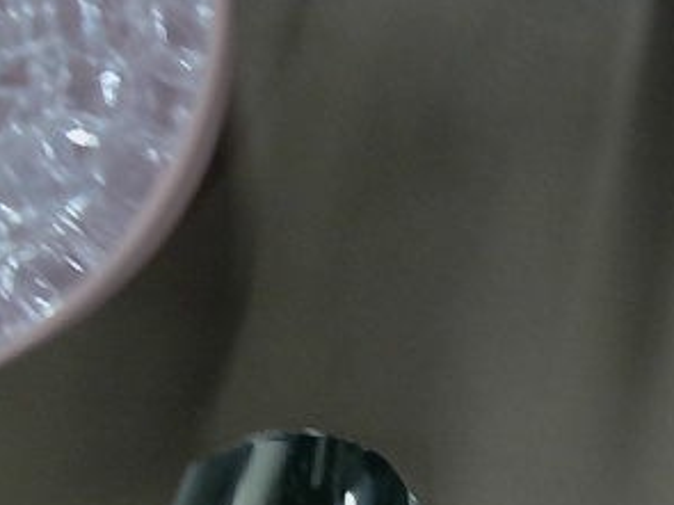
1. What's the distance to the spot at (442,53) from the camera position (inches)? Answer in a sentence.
The estimated depth of the spot at (442,53) from the camera is 13.7 inches.
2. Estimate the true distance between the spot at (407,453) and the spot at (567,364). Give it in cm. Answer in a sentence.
The real-world distance between the spot at (407,453) and the spot at (567,364) is approximately 5.9 centimetres.
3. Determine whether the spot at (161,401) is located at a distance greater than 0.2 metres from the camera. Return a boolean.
True
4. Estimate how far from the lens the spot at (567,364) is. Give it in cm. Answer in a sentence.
In this image, the depth of the spot at (567,364) is roughly 33.3 centimetres.
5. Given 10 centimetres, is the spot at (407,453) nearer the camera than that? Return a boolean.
False
